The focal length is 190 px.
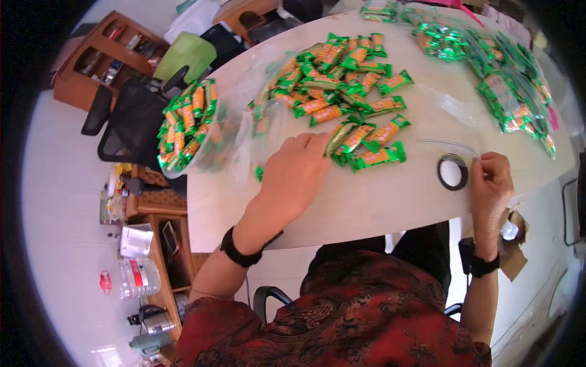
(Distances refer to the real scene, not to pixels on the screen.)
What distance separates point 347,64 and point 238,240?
34.8 centimetres

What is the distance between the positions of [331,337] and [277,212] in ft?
0.588

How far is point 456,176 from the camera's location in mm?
233

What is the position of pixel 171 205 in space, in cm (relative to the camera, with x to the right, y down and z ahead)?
(-85.1, 7.1, 94.9)

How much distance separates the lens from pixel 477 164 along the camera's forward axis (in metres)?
0.189

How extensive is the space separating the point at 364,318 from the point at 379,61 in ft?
1.506

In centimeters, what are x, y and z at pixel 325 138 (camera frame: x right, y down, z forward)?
(2.5, -7.6, 24.6)

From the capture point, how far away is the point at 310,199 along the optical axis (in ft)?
0.751

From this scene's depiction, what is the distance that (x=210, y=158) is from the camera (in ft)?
1.177

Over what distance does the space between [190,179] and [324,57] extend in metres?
0.450

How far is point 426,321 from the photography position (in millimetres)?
189

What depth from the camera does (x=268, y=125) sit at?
35.0cm

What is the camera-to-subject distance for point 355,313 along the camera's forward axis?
0.221 m

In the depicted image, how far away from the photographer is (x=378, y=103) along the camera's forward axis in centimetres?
26.9

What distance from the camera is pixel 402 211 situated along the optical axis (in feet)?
0.869

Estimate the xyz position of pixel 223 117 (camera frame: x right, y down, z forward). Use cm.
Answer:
(-16.5, -15.2, 32.0)
